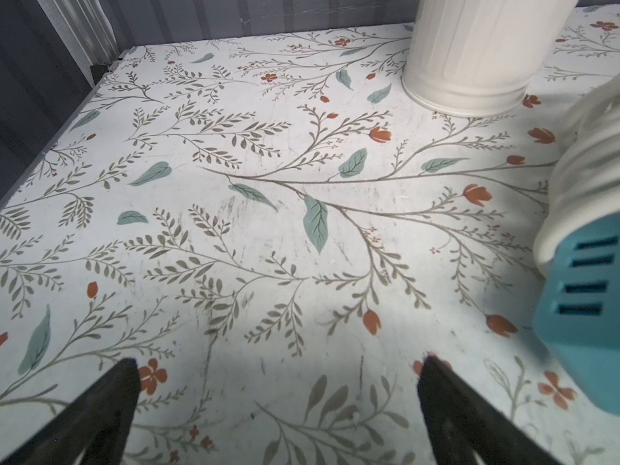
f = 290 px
Give the lateral move that would center the gripper on the blue power strip. Report lengths in cm. -> Right by 10.8 cm
Estimate how much forward motion is left before the fingertips draw even with the blue power strip. Report lengths in cm. -> 0.5 cm
I'd like to know the vertical offset, gripper frame, from my fingers' line to the blue power strip. Report lengths in cm. -> Up by 1.7 cm
